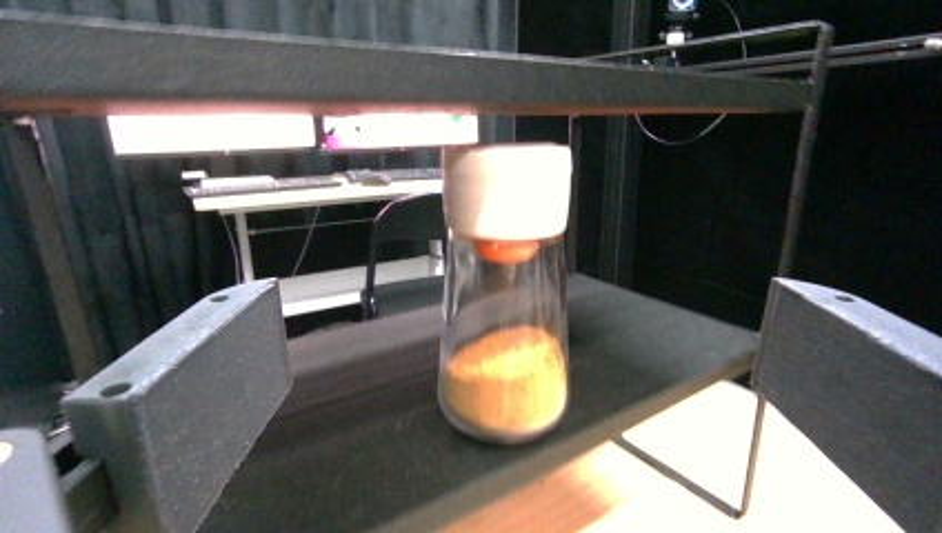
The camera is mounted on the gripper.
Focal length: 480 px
required jaw opening for the jar	2.2 inches
the jar estimated length	5.5 inches
